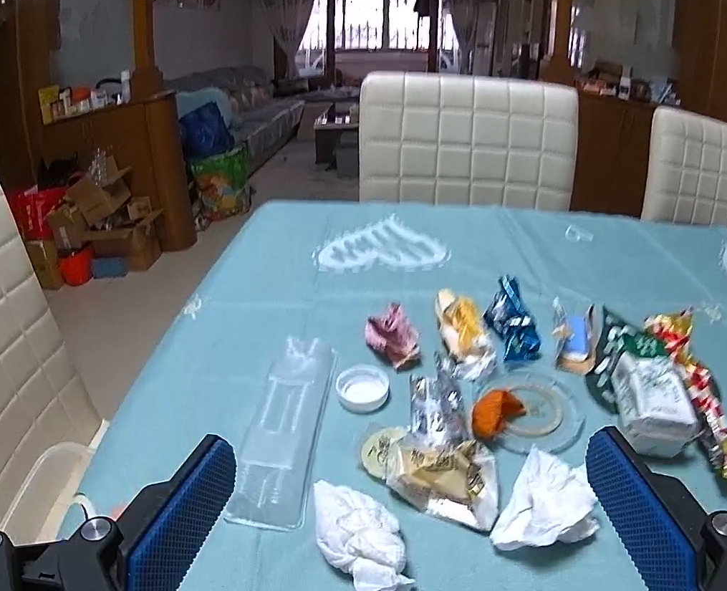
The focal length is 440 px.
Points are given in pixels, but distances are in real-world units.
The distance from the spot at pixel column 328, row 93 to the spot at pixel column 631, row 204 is 158 inches.
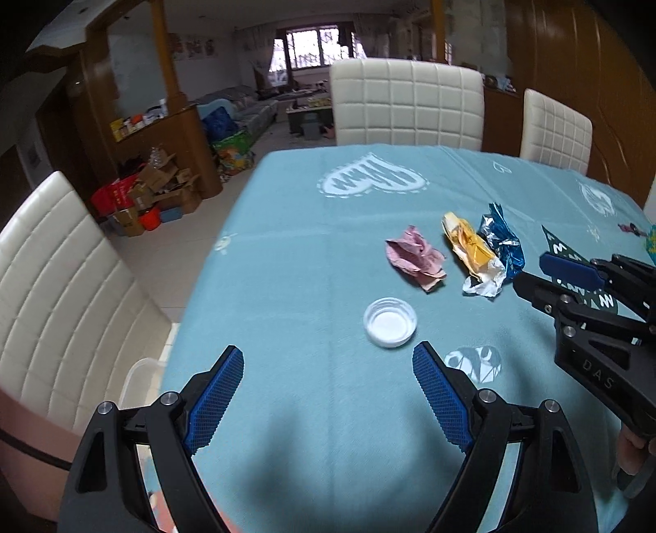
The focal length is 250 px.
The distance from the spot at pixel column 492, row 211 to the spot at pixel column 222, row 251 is 12 inches.
